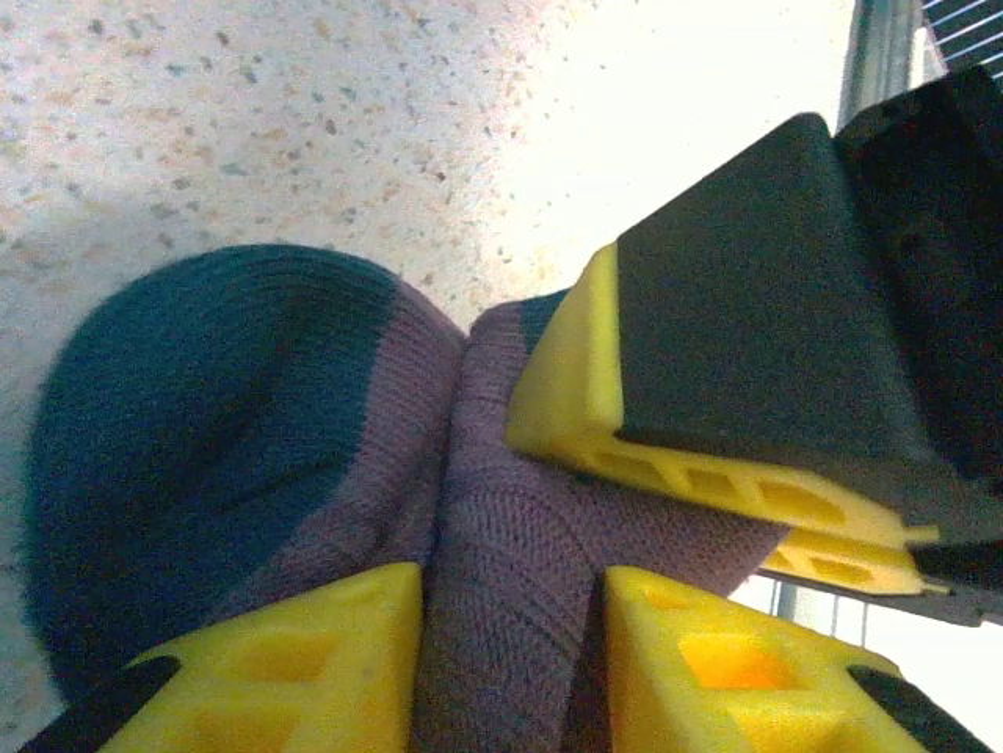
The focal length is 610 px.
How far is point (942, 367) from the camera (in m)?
0.07
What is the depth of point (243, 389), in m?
0.10
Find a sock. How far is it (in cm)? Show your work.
Position in the image: (530, 532)
Edge pixels: (439, 514), (755, 566)
Apparent size = √((755 - 439)² + (566 - 514)²) = 320 px
Real size ≈ 5.1 cm
Distance from the camera = focal length · real size / apparent size = 610 · 5.1 / 320 = 9.7 cm
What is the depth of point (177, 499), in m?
0.09
